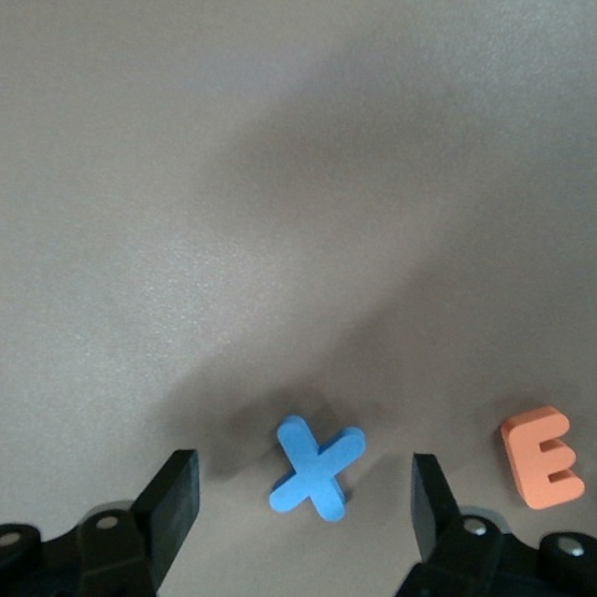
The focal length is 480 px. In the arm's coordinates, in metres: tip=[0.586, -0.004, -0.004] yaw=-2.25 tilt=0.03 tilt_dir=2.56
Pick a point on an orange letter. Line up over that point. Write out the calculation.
Orange letter: at (539, 457)
Where the gripper would land: (304, 486)
Gap right in the picture ≈ 0.079 m
Gap up in the picture ≈ 0.010 m
Picture right, in the arm's axes = (cos(yaw), sin(yaw)) = (cos(-2.25), sin(-2.25)) = (-0.628, -0.778)
Picture up, in the arm's axes = (-sin(yaw), cos(yaw)) = (0.778, -0.628)
Move = gap right × picture right + gap up × picture up = 0.079 × (-0.628, -0.778) + 0.010 × (0.778, -0.628) = (-0.042, -0.068) m
Target = tip + move = (0.586, -0.004) + (-0.042, -0.068) = (0.544, -0.072) m
Length of the move = √((-0.042)² + (-0.068)²) = 0.080 m
Lined up before the move (within 0.02 m)? 0.080 ≥ 0.02, so no
